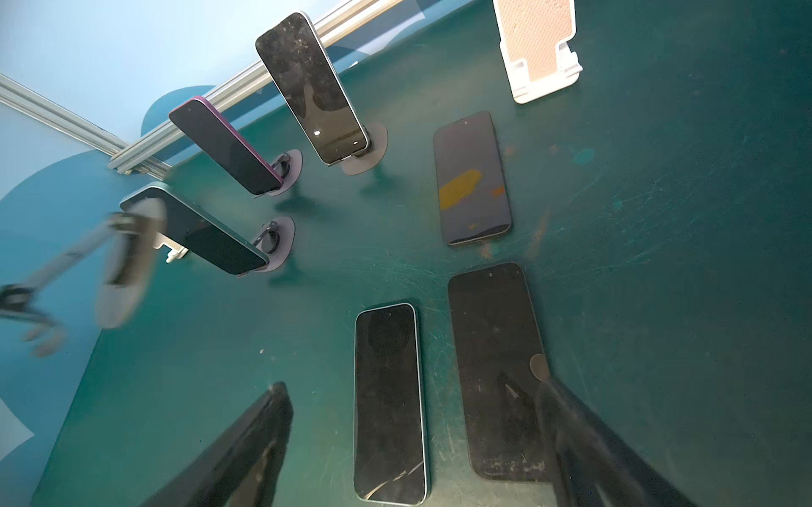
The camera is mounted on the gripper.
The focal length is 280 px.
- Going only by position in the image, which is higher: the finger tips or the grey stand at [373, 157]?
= the grey stand at [373, 157]
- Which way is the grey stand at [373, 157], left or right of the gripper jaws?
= left
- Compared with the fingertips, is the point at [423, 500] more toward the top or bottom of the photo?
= bottom
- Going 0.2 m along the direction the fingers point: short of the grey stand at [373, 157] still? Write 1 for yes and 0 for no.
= 1
